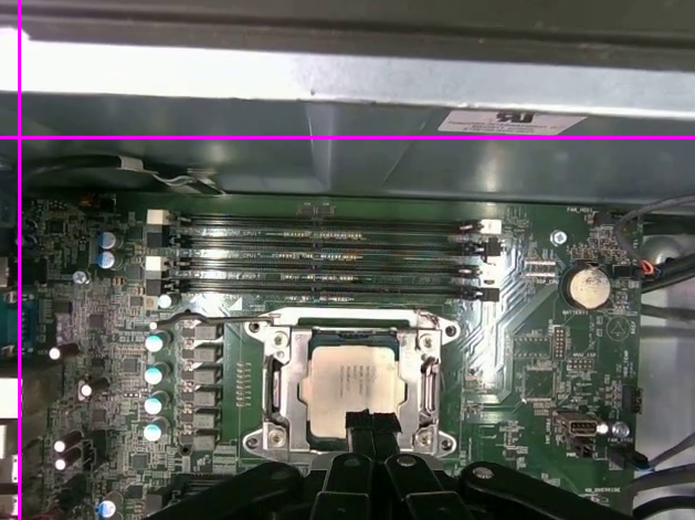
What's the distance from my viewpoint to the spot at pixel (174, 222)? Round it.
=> About 20 cm from the camera.
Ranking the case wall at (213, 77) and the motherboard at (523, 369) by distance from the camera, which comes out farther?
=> Looks like the motherboard.
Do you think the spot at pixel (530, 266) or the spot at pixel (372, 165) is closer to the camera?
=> The spot at pixel (372, 165) is nearer.
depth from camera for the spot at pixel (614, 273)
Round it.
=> 22 cm, roughly.
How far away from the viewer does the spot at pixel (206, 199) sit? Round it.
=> Its depth is about 21 cm.
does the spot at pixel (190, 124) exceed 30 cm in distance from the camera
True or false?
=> false
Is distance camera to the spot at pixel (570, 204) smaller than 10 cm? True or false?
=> false
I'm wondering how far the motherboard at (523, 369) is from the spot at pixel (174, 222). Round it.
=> I get 18 cm.
